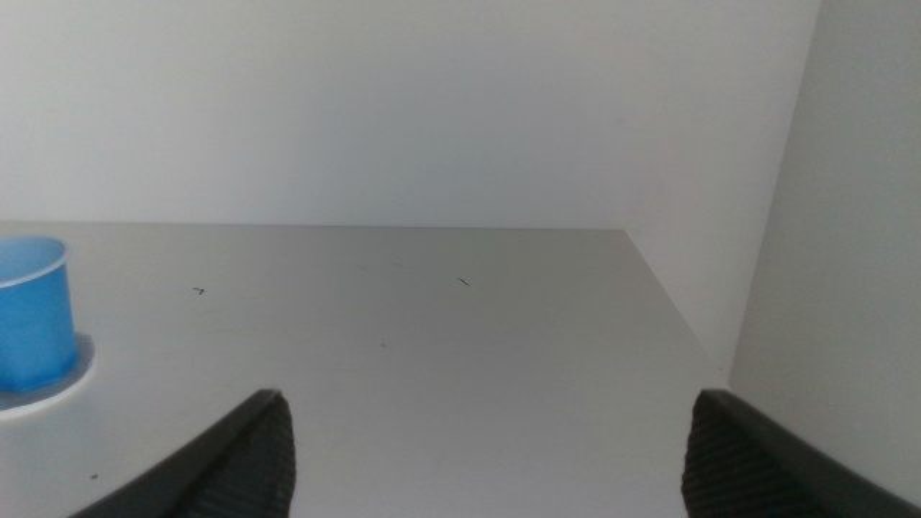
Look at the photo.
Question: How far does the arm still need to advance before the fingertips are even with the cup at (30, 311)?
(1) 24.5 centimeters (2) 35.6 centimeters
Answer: 1

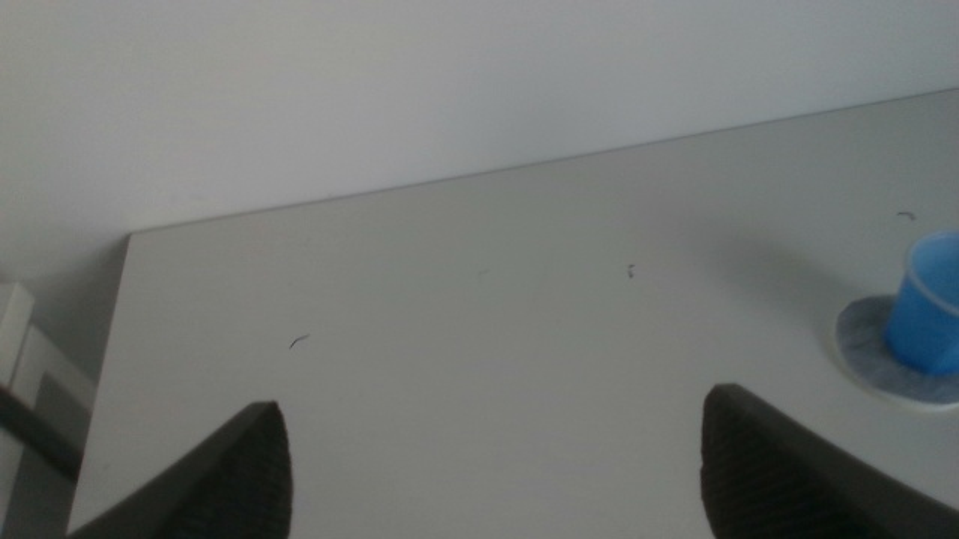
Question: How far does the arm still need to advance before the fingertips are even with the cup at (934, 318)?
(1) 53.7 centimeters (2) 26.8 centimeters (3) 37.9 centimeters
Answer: 2

